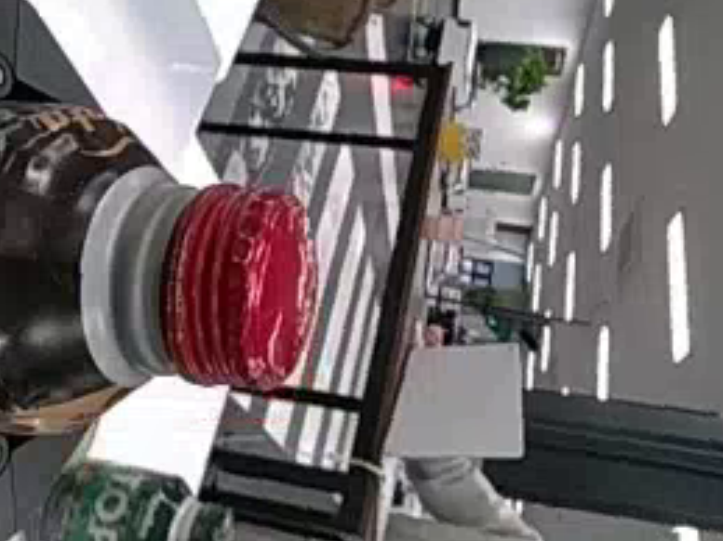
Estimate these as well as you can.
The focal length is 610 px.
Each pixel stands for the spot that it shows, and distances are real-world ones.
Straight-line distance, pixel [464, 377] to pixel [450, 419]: 11.9 cm.
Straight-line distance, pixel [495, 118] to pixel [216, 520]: 777.3 cm.
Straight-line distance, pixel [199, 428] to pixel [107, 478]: 24.3 cm.
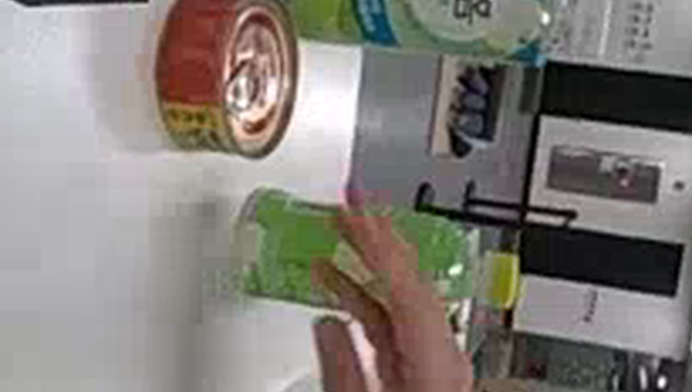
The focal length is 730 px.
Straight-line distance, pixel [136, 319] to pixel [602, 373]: 962.0 cm.
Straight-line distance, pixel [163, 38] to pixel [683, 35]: 928.7 cm.
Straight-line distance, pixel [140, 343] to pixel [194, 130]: 9.4 cm.
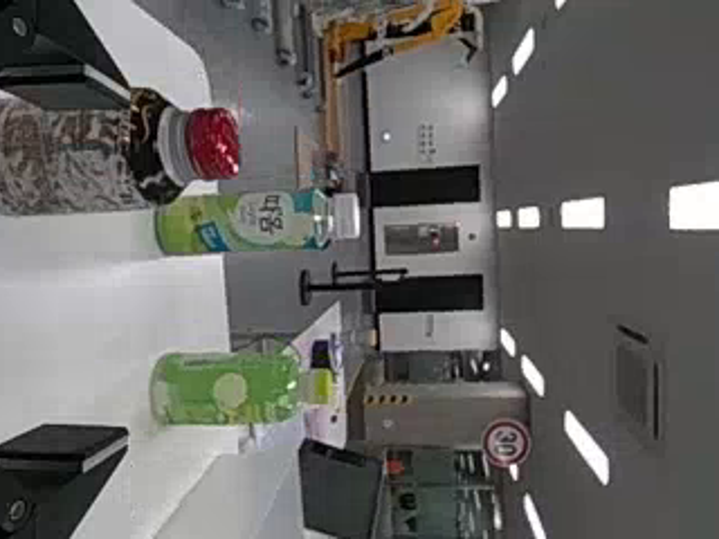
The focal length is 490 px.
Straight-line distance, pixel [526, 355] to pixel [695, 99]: 495.1 cm.
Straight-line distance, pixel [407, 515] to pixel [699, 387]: 844.1 cm.
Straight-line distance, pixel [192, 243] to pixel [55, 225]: 12.6 cm.
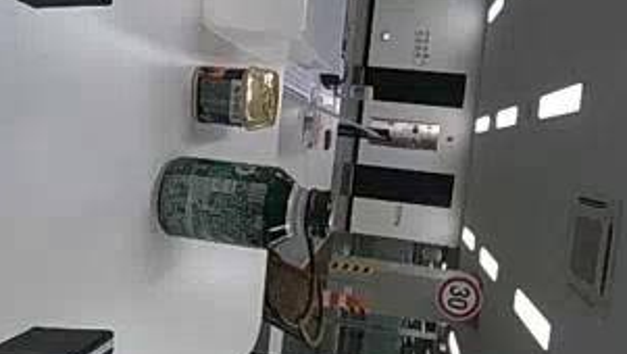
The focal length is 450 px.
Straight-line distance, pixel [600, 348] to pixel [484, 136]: 535.7 cm.
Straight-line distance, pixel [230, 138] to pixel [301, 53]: 11.4 cm.
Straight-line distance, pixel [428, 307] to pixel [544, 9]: 468.2 cm.
